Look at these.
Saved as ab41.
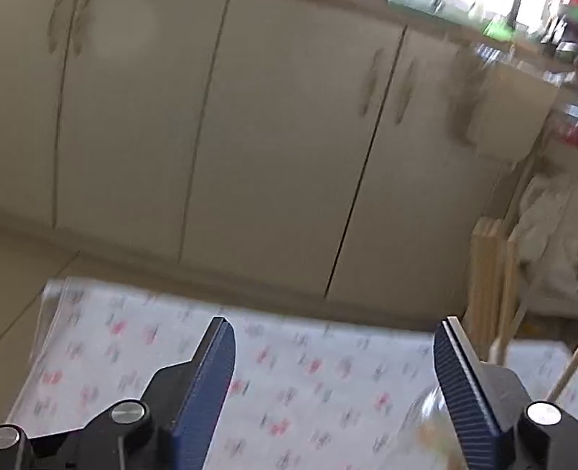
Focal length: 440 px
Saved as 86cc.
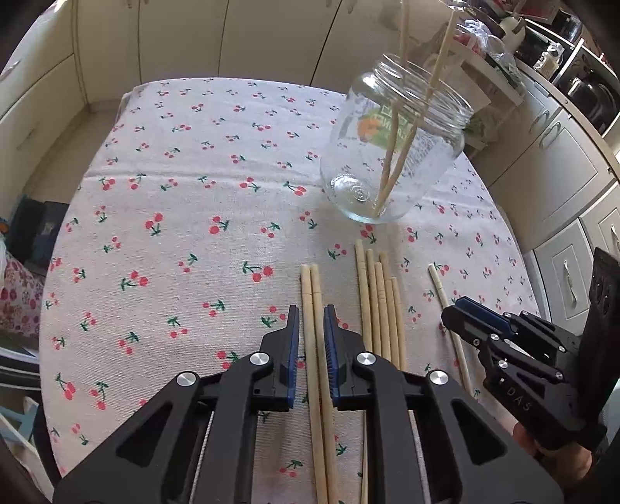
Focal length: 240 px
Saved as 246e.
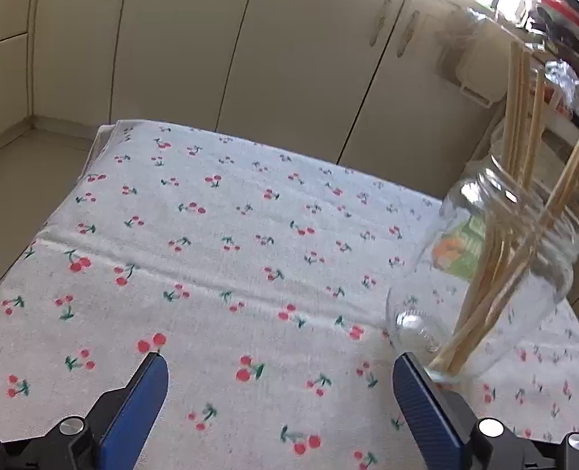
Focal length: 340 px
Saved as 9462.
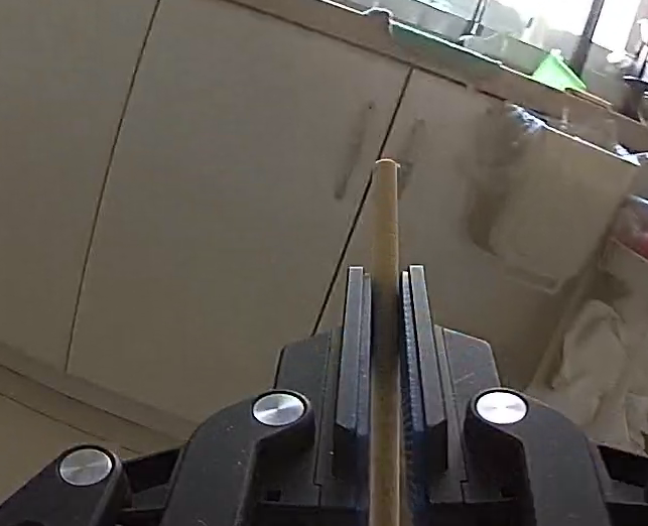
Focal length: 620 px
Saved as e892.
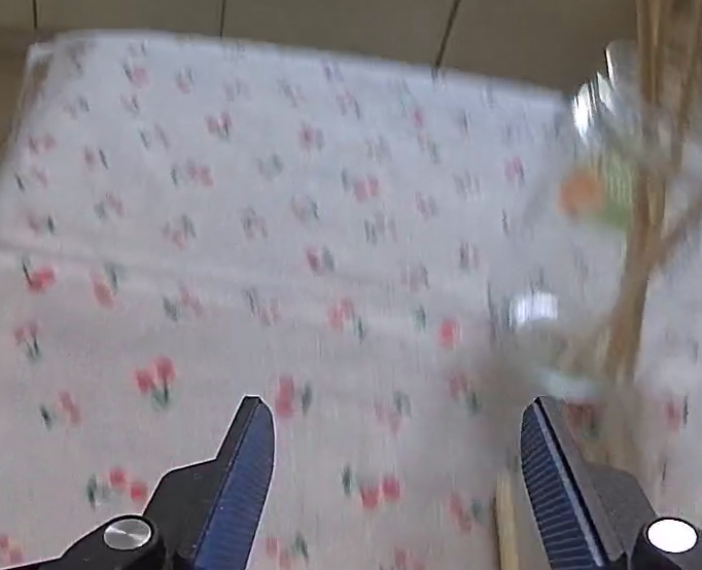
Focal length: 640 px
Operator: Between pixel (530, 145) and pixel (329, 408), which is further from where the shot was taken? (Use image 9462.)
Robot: pixel (530, 145)
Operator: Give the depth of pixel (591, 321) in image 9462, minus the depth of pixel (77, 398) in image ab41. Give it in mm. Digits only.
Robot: 543
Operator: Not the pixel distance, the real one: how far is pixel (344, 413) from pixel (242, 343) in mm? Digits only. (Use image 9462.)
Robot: 900
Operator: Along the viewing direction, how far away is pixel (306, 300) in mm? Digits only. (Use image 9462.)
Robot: 938
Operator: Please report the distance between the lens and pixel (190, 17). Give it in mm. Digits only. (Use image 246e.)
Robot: 763
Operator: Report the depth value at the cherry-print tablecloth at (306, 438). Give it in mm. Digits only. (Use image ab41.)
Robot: 281
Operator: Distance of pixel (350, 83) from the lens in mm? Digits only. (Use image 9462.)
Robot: 826
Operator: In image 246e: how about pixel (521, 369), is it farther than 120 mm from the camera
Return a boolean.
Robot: True
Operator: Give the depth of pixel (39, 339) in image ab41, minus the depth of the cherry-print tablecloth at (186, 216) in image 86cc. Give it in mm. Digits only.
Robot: 167
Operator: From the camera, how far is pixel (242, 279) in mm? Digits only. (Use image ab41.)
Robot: 1094
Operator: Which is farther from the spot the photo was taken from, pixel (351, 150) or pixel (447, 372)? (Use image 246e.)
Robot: pixel (351, 150)
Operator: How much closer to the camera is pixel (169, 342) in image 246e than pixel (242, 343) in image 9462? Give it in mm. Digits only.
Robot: 821
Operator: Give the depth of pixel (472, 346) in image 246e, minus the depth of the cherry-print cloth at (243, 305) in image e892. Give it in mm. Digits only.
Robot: -76
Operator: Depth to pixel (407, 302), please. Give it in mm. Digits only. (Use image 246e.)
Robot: 183
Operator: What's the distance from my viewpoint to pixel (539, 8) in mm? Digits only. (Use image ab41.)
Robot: 1267
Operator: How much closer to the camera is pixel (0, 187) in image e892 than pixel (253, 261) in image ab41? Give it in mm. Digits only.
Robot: 816
